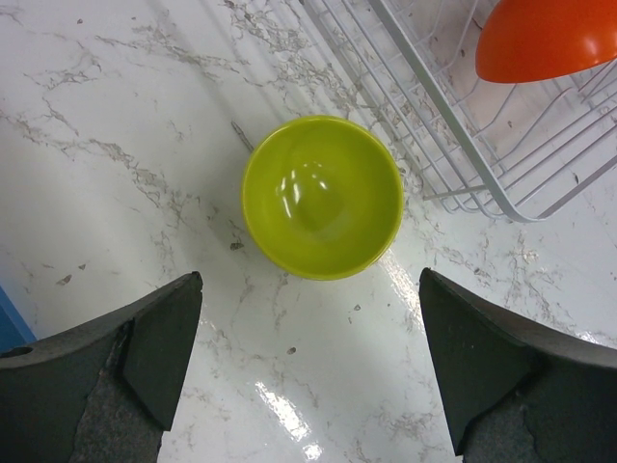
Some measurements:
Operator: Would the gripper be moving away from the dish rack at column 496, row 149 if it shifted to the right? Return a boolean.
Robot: false
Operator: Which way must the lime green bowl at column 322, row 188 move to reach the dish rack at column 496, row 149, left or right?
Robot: right
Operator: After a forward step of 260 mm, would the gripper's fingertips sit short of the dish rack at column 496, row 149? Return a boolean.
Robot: false
